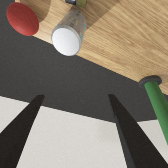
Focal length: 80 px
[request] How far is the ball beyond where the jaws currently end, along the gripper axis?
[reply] 17.5 cm
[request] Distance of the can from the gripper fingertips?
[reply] 12.0 cm
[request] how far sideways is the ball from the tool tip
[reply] left: 13.5 cm
